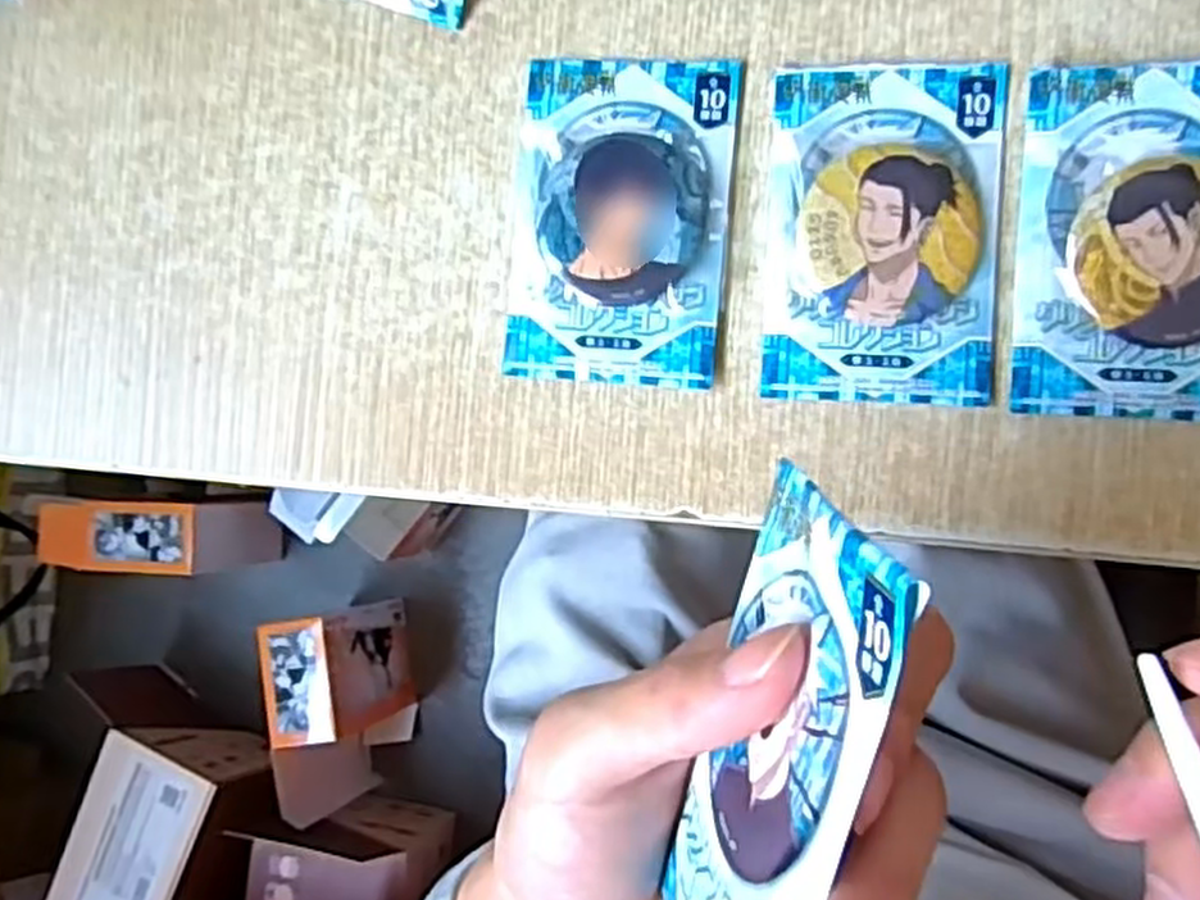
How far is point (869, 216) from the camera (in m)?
0.294
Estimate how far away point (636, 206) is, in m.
0.308
